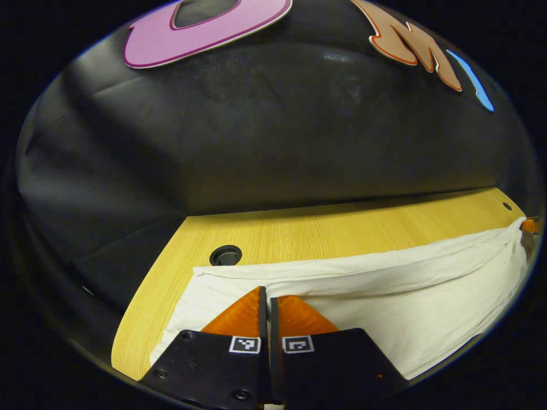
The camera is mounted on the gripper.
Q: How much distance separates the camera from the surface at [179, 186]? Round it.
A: Around 12 in.
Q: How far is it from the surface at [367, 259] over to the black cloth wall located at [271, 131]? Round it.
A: Around 9 in.
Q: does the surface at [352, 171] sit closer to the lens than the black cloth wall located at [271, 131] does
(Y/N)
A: N.
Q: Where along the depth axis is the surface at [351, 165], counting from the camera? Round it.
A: Around 11 in.
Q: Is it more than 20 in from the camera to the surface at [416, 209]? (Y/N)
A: N.
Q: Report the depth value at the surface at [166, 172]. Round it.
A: Around 11 in.
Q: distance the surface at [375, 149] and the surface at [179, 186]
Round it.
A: Around 14 in.
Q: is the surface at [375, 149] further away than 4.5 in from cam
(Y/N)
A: Y.
